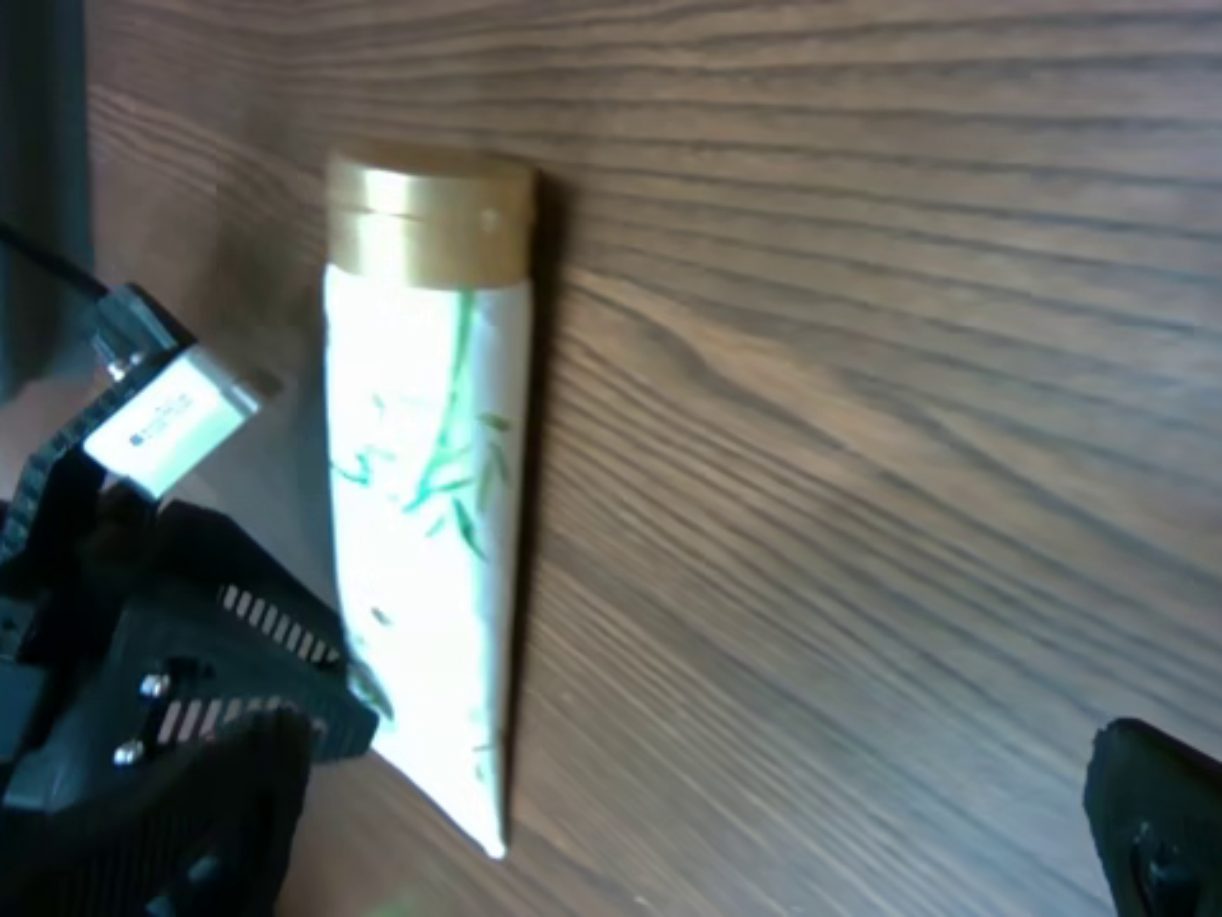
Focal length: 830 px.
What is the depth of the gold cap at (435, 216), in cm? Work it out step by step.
True size ≈ 4.6 cm
Endpoints: (328, 208), (531, 225)
Size in the image = √((531 - 328)² + (225 - 208)²) = 204 px
Depth = focal length × true size / size in the image = 830 × 4.6 / 204 = 18.7 cm
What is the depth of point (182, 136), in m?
0.35
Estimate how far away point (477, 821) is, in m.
0.26
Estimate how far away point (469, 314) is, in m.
0.19
